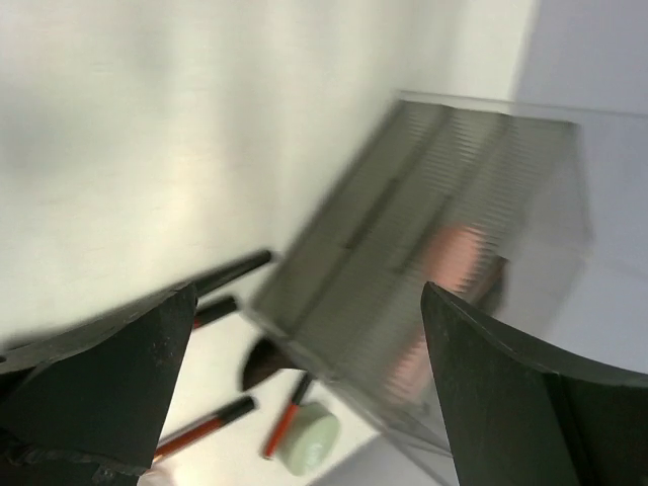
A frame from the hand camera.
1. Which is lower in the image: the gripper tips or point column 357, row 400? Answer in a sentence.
In the image, point column 357, row 400 appears lower than the gripper tips.
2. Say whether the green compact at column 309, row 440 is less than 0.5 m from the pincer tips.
yes
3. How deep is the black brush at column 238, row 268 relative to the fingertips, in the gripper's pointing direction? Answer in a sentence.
Measured along the approach axis, the fingertips are short of the black brush at column 238, row 268 by 0.092 m.
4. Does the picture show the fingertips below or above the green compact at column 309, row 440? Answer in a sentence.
In the picture, the fingertips are above the green compact at column 309, row 440.
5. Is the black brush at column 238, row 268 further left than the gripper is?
yes
